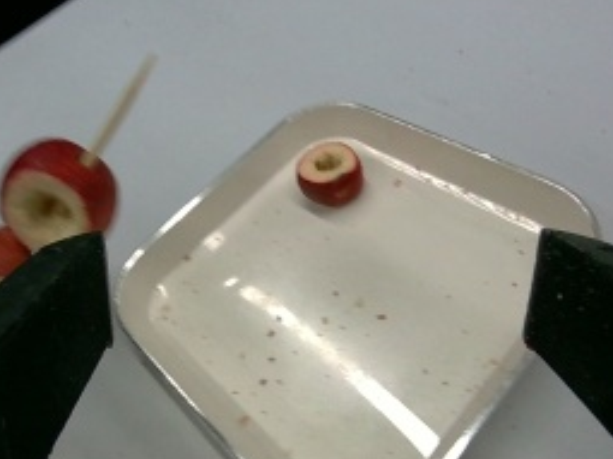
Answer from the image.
the surface at (438,78) distance to camera:
11in
the tray at (486,181) distance to camera:
9in
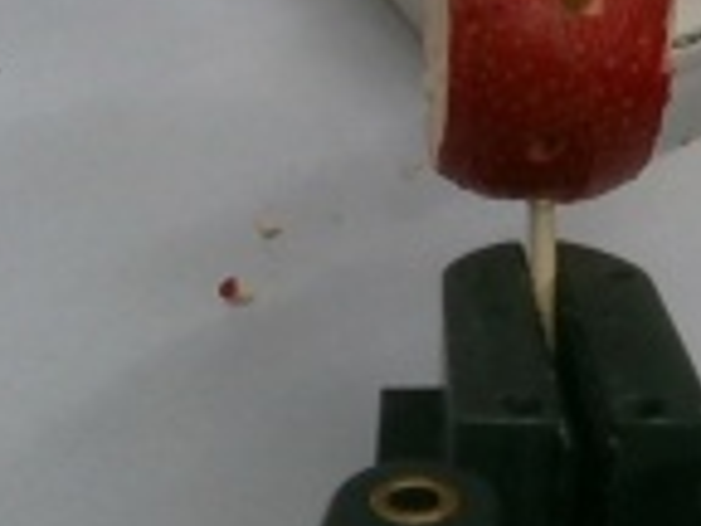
the surface at (469,129) distance to camera:
3in
the skewer at (542,255) distance to camera:
4in
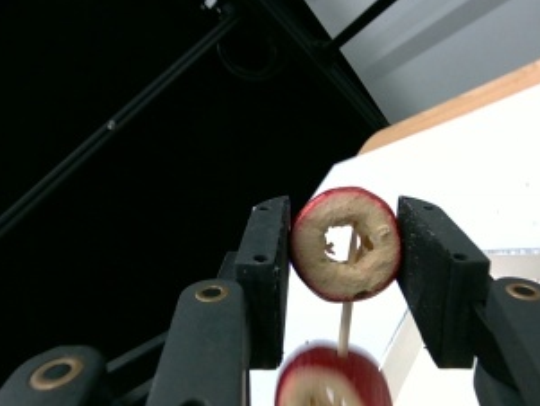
the surface at (409,387) distance to camera:
9in
the surface at (472,142) distance to camera:
14in
